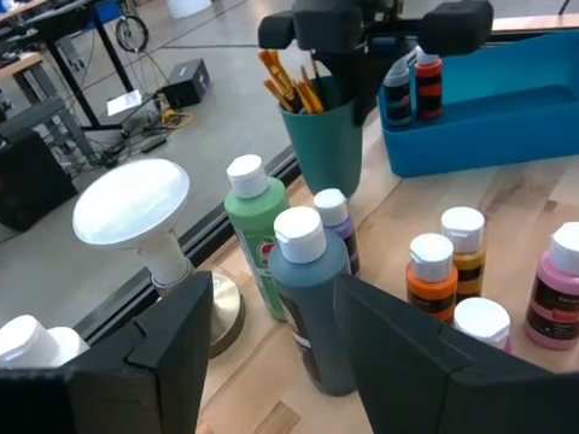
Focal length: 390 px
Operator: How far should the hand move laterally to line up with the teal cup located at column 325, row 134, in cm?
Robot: That's 7.2 cm right.
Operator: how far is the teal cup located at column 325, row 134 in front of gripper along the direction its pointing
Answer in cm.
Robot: About 28.8 cm along the axis.
